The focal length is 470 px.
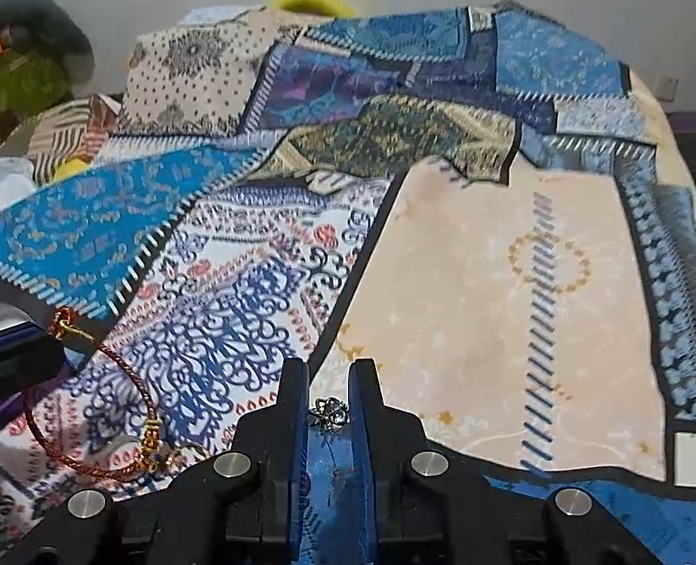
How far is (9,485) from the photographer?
0.154 m

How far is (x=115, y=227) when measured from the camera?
34.2cm

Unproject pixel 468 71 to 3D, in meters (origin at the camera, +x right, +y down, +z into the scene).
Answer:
(0.173, -0.294, 0.593)

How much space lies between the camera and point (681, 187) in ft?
1.073

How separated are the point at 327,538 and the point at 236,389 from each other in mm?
79

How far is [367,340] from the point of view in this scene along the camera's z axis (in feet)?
0.706

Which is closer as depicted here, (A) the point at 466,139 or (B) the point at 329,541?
(B) the point at 329,541

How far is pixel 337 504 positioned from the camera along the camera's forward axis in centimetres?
15.3

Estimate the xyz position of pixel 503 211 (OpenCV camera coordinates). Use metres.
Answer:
(0.106, -0.047, 0.302)

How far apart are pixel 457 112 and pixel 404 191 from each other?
22.3 cm

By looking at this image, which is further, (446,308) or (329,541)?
(446,308)

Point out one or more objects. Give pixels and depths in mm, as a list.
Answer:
- small silver flower-shaped stud (328, 414): 183 mm

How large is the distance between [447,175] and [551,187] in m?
0.083

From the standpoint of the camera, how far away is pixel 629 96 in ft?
1.709

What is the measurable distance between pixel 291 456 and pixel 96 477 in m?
0.136

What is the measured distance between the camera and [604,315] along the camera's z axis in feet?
0.750

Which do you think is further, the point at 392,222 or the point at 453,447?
the point at 392,222

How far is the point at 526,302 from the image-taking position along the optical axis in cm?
24.3
